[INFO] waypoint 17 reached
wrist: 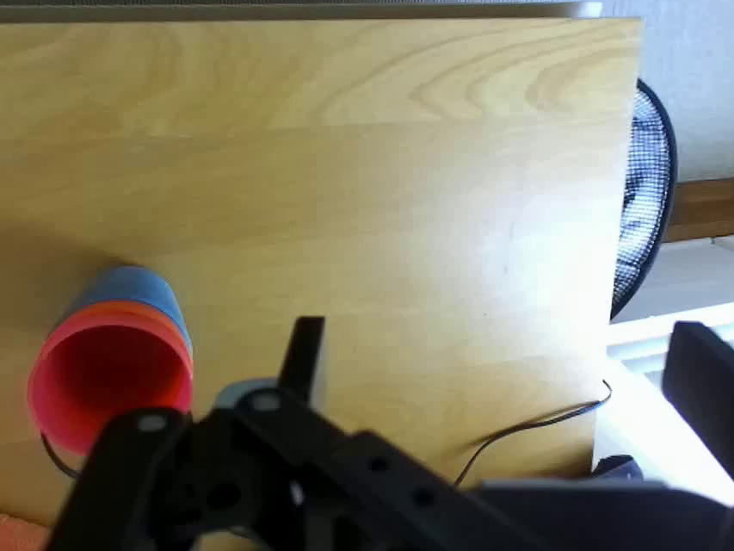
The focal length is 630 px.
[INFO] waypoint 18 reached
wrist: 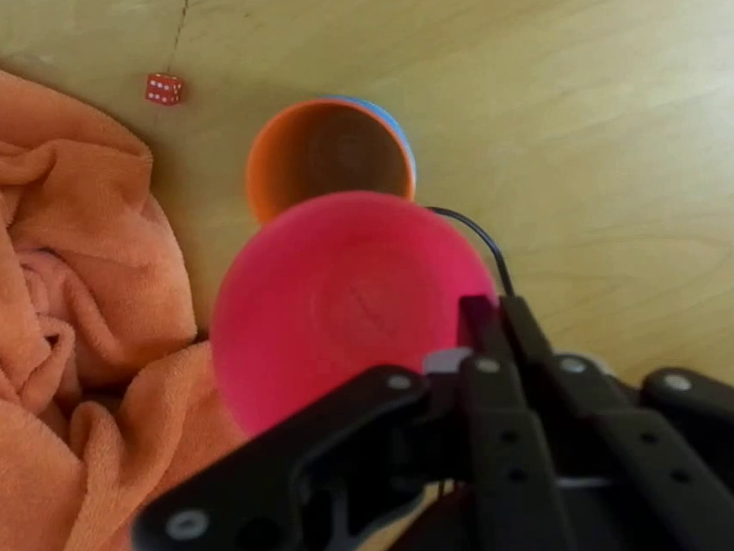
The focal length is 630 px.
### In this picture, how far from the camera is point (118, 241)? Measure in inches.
Maybe 14.6 inches.

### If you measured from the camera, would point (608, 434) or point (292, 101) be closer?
The nearer one is point (608, 434).

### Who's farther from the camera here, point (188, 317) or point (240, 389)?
Point (188, 317) is the farther one.

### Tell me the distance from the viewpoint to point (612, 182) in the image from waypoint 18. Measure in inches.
Looks like 14.6 inches.

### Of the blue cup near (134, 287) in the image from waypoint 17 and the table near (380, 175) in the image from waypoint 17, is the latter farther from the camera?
yes

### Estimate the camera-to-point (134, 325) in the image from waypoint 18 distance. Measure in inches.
About 16.2 inches.

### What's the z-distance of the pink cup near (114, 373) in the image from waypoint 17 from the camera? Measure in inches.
I'd say 15.2 inches.

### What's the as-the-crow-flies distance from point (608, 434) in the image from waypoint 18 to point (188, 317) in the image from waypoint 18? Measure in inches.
About 14.1 inches apart.

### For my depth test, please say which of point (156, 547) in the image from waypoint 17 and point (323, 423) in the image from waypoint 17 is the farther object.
It would be point (323, 423) in the image from waypoint 17.

